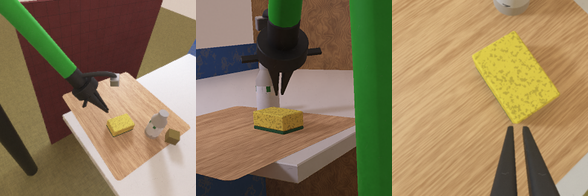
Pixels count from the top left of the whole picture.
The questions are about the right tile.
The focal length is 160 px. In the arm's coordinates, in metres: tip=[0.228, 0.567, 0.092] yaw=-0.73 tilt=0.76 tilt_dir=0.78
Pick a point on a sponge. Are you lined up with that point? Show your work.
Sponge: pixel (515, 77)
Where the gripper would land, going straight down: (508, 126)
Offset right in the image ≈ 0.004 m
Offset up in the image ≈ 0.052 m
Image right, in the arm's axes = (cos(yaw), sin(yaw)) = (cos(-0.73), sin(-0.73)) = (0.745, -0.667)
Image up, in the arm's axes = (-sin(yaw), cos(yaw)) = (0.667, 0.745)
Move = offset right × image right + offset up × image up = 0.004 × (0.745, -0.667) + 0.052 × (0.667, 0.745) = (0.038, 0.036) m
New position = tip + move = (0.228, 0.567) + (0.038, 0.036) = (0.266, 0.603) m
Length of the move = √(0.038² + 0.036²) = 0.052 m
Lined up (within 0.02 m)? 0.052 ≥ 0.02, so no
